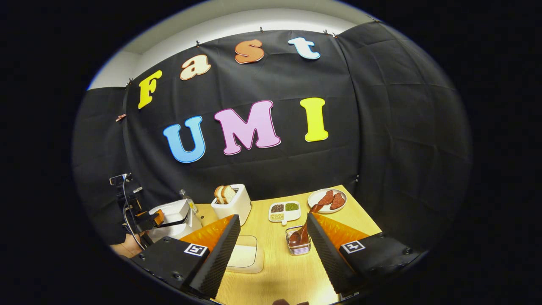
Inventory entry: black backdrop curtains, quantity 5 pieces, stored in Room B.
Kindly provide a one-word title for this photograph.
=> Workspace
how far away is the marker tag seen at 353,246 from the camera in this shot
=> 0.058 m
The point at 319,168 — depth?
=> 0.862 m
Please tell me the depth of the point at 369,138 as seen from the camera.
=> 0.765 m
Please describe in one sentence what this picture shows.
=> A fisheye view shows a two-fingered gripper above a wooden table holding several containers and a plate of food, with colorful letters mounted on a black curtain behind it.
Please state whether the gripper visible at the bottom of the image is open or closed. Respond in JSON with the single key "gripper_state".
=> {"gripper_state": "open"}
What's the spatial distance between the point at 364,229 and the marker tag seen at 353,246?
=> 0.500 m
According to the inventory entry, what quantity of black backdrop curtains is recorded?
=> The recorded quantity is 5 pieces.
